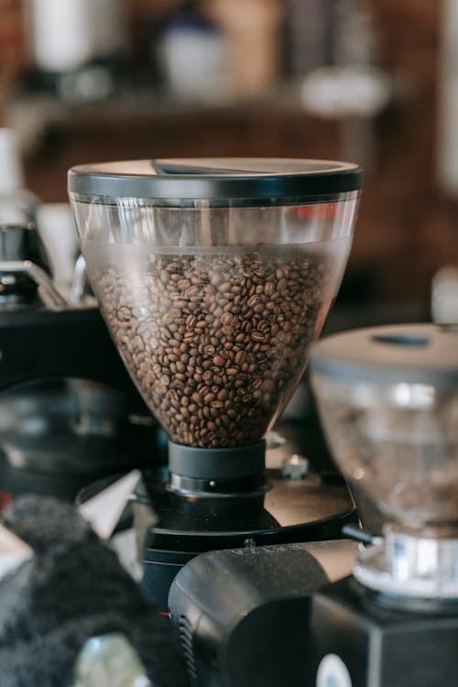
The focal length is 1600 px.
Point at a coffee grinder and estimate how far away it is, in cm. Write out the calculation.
Position in the image: (219, 331)
Endpoints: (208, 158), (230, 547)
Span in the image = sqrt((230 - 208)^2 + (547 - 158)^2) = 390 px
Physical span: about 27.0 cm
Depth = focal length * physical span / span in the image = 1600 * 27.0 / 390 = 110.8 cm
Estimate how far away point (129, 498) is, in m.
1.15
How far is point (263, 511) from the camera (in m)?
1.12
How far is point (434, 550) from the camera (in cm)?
91.4
